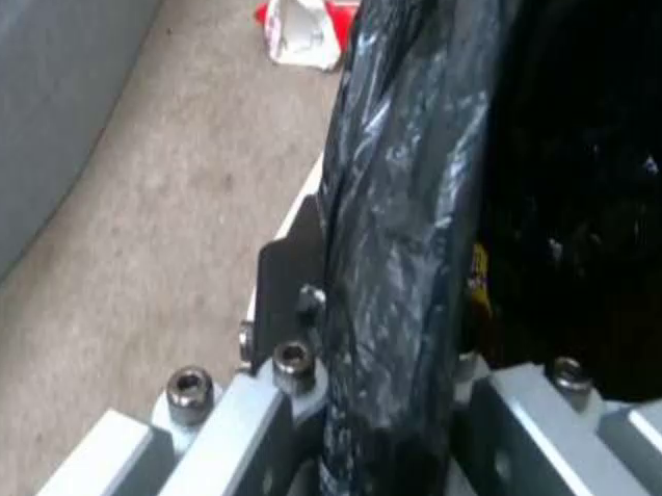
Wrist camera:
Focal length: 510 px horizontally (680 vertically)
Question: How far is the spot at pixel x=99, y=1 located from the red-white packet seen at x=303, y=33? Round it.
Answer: Roughly 25 centimeters in a straight line.

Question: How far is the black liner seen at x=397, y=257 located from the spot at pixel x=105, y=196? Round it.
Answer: Roughly 55 centimeters in a straight line.

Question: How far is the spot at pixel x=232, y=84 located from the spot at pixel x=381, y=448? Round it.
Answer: Roughly 59 centimeters in a straight line.

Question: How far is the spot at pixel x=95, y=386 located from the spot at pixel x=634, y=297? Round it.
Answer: Roughly 42 centimeters in a straight line.

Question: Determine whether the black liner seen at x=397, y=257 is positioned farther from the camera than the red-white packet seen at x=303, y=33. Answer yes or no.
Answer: no

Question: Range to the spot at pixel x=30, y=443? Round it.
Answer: 43 centimeters or so.

